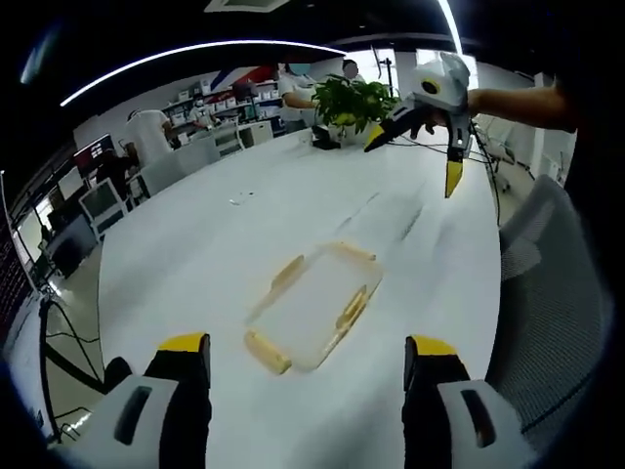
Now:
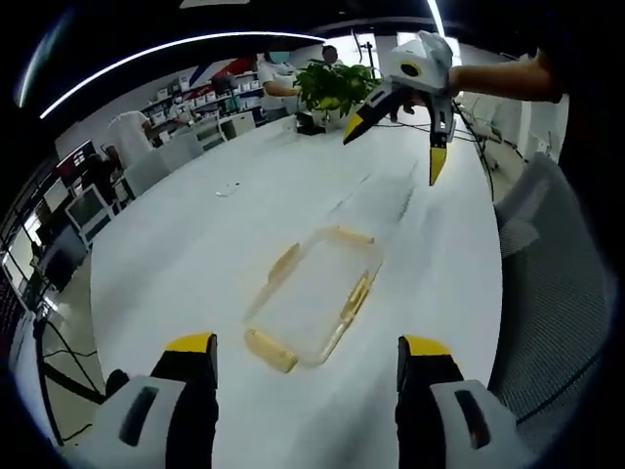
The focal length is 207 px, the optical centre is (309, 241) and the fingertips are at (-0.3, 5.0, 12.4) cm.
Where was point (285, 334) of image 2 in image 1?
[284, 339]
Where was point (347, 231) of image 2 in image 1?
[350, 247]
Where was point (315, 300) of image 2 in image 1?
[314, 310]
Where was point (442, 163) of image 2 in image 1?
[458, 177]
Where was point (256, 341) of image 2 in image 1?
[255, 344]
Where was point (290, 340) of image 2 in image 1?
[289, 345]
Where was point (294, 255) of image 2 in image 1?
[298, 266]
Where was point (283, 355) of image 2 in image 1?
[278, 358]
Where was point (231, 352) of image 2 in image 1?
[231, 353]
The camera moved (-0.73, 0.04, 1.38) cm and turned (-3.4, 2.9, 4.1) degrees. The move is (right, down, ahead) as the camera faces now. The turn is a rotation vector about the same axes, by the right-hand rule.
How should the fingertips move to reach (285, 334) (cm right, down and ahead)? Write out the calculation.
Match in image 1: (284, 339)
Lens distortion: small
Without the rotation = (284, 339) rotated by (3.4, -2.9, -4.1) degrees = (281, 327)
Parallax in y = 327 − 334 = -7 px, too small to triangulate
Depth ≈ 20.5 cm
Right of the camera ≈ -2.5 cm
Down from the camera ≈ 9.9 cm
Offset = (right, down, depth) − fingertips = (-2.5, 9.9, 20.5) − (-0.3, 5.0, 12.4) = (-2.2, 4.9, 8.1) cm
Between the fingers? no
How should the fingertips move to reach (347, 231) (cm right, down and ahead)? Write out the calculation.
Match in image 1: (350, 247)
Lens distortion: small
Without the rotation = (350, 247) rotated by (3.4, -2.9, -4.1) degrees = (339, 232)
Parallax in x = 339 − 347 = -8 px, too small to triangulate
Depth ≈ 30.1 cm
Right of the camera ≈ 5.6 cm
Down from the camera ≈ -1.6 cm
Offset = (right, down, depth) − fingertips = (5.6, -1.6, 30.1) − (-0.3, 5.0, 12.4) = (5.9, -6.6, 17.7) cm
Between the fingers? no
